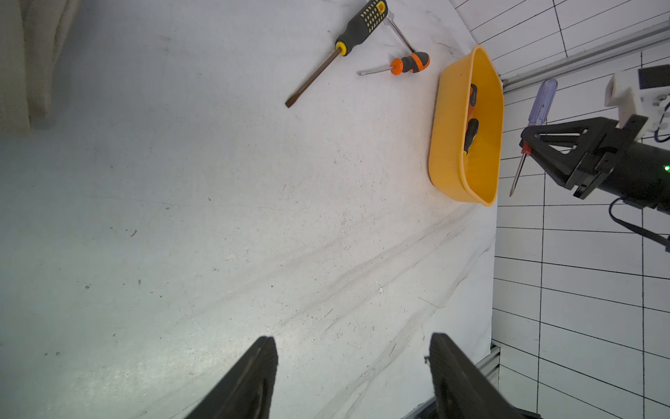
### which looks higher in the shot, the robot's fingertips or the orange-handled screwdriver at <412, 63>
the orange-handled screwdriver at <412, 63>

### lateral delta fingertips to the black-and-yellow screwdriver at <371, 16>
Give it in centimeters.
3.2 centimeters to the right

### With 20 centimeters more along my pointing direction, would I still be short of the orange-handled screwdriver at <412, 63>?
yes

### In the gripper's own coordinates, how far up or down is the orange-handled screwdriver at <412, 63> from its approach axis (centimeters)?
11.2 centimeters up

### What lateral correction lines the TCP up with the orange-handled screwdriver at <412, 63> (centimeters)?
10.0 centimeters to the right

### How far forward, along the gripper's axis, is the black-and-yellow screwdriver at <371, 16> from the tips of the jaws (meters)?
0.281 meters

